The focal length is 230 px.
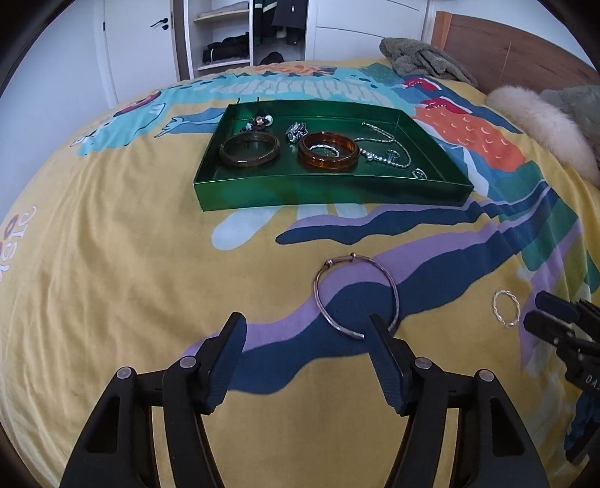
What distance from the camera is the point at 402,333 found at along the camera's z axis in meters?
0.15

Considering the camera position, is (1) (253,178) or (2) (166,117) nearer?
(1) (253,178)

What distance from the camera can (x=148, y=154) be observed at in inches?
10.54

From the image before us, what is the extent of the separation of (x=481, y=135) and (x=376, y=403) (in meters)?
0.48

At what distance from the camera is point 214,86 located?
48.3cm

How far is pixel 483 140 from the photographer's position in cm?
29.9

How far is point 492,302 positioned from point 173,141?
0.46 metres

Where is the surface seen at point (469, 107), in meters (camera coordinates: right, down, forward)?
(0.394, -0.356, 0.360)

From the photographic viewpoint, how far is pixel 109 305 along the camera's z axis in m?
0.14

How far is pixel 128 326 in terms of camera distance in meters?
0.14

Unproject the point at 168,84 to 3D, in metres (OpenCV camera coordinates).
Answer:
(-1.105, -1.387, 1.231)

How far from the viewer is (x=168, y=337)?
0.14 metres

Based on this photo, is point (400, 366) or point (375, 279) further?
point (375, 279)

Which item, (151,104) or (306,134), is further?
(151,104)

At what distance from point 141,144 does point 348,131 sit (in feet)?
1.15

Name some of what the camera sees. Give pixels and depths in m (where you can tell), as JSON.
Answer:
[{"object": "twisted silver bracelet", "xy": [506, 308]}, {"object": "dark bangle", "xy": [250, 149]}, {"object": "amber bangle", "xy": [327, 151]}, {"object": "wooden headboard", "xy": [506, 56]}, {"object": "thin silver bangle", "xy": [355, 294]}, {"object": "green tray", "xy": [329, 191], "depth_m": 0.204}]

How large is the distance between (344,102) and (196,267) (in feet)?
1.10

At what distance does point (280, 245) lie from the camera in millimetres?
184
